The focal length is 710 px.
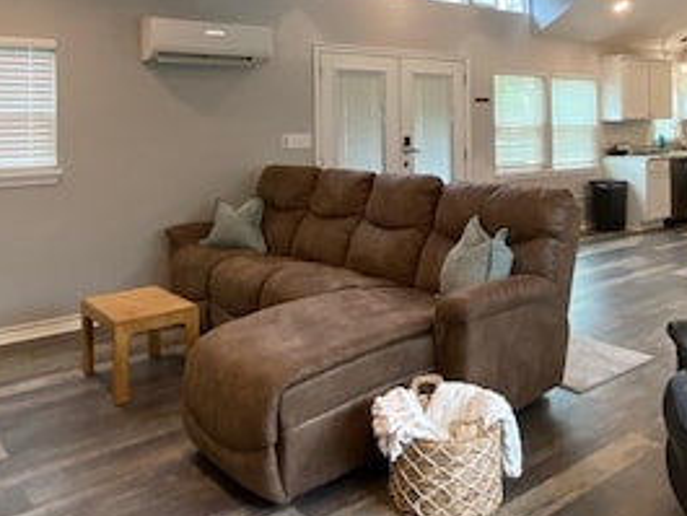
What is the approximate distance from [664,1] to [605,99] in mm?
1405

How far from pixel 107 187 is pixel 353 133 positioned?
7.24 ft

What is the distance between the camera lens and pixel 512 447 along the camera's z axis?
8.75 ft

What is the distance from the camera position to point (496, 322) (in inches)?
122

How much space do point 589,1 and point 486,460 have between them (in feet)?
20.2

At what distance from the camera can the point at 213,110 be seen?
552cm

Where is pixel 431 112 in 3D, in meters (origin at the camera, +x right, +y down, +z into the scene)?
(0.90, -1.47, 6.86)

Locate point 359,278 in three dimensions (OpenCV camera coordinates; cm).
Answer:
(11, 8, 407)

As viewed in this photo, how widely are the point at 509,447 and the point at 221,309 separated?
2426 mm

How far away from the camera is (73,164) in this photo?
16.4 ft

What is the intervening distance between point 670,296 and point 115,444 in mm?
3930

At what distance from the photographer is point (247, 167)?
5.76m

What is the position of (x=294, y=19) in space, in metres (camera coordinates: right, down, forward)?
(-0.41, -2.05, 5.81)

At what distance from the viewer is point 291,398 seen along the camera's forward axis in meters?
2.72

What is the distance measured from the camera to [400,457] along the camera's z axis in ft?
8.61

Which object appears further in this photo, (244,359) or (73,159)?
(73,159)

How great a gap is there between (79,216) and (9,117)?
78 cm

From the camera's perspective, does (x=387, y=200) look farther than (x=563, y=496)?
Yes

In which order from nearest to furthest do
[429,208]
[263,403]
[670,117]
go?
[263,403] → [429,208] → [670,117]

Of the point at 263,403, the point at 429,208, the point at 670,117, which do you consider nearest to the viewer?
the point at 263,403

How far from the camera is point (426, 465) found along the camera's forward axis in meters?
2.55

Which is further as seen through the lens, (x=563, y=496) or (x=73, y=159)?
(x=73, y=159)

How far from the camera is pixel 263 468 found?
108 inches
